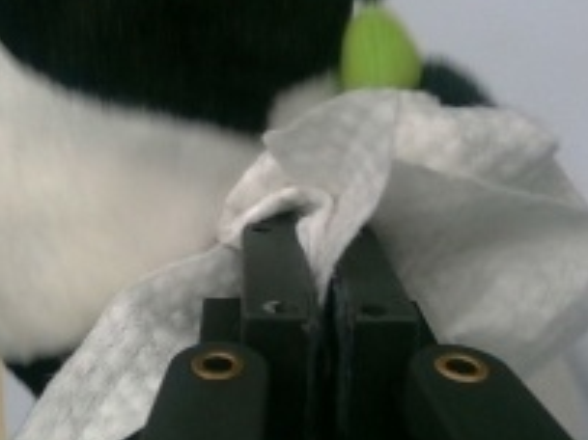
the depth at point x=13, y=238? 5.4 in.
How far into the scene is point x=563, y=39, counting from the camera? 13.3 in.
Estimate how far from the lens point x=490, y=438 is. 2.4 in.
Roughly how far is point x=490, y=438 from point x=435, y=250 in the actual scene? 2.1 in.
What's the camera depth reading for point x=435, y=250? 4.4 in.
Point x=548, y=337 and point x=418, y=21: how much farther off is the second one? 10.1 in.
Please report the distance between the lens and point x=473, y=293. 4.1 in.
